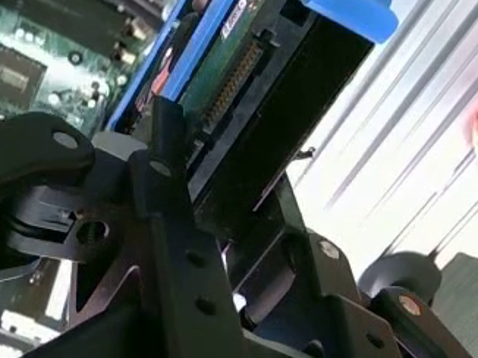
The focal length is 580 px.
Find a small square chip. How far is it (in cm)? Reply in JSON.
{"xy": [13, 77], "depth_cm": 45.4}
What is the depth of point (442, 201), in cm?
52.2
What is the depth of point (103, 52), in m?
0.438
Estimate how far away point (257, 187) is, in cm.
13.1
